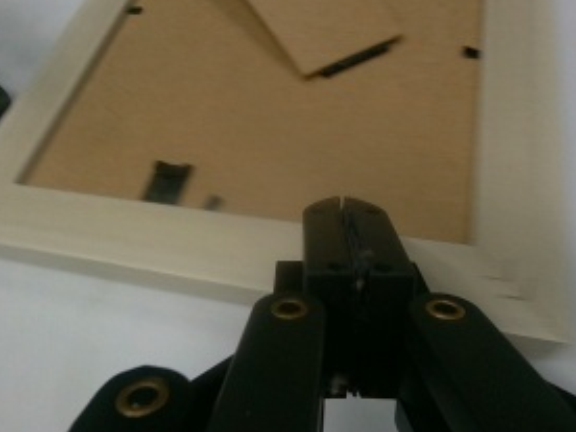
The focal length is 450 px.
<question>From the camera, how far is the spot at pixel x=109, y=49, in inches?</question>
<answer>7.7 in</answer>
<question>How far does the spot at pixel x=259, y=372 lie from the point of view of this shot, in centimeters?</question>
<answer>6.0 cm</answer>
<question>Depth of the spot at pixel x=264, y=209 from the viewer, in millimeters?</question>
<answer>141 mm</answer>
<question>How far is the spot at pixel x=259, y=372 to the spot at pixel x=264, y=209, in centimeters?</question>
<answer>8.5 cm</answer>
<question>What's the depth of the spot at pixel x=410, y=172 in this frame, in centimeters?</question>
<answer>14.6 cm</answer>
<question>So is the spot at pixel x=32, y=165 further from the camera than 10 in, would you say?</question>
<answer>No</answer>
